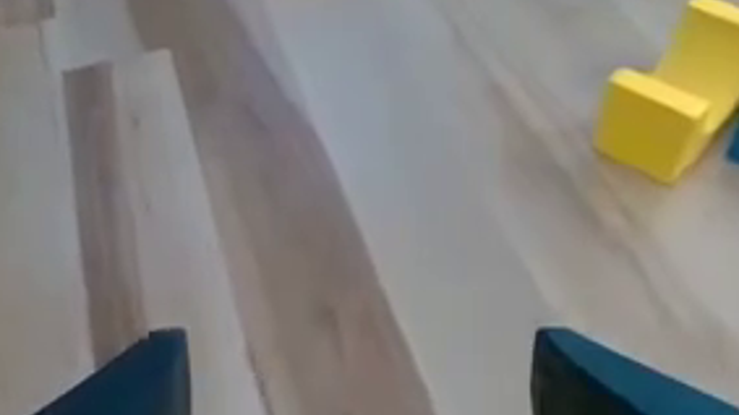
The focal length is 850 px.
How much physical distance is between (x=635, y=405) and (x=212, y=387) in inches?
6.56

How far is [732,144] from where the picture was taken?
11.37 inches

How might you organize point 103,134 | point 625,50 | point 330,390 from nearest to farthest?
point 330,390
point 103,134
point 625,50

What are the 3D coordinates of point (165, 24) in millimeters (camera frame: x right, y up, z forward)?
(-85, 76, 348)

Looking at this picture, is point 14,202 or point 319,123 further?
point 319,123

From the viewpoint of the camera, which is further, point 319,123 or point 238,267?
point 319,123

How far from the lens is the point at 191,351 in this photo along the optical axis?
241 millimetres

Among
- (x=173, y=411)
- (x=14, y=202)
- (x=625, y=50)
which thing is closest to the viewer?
(x=173, y=411)

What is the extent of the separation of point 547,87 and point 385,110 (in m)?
0.060

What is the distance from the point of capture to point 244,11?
354 mm

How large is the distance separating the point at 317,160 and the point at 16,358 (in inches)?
4.61

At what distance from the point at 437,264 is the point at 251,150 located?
8.0 centimetres

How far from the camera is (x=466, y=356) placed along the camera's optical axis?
240mm

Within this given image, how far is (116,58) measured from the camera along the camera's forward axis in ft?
1.096

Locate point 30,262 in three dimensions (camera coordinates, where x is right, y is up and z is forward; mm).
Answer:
(-109, -18, 264)

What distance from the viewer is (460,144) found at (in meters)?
0.297

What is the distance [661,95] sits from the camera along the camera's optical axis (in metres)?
0.267

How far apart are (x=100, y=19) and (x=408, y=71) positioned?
0.134 meters

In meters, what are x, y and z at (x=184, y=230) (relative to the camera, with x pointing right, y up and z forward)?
(-0.061, -0.008, 0.272)

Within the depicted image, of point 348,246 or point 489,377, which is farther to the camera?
point 348,246

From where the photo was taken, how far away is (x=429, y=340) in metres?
0.243

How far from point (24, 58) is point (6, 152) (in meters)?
0.056

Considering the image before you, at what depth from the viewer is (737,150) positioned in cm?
28.7
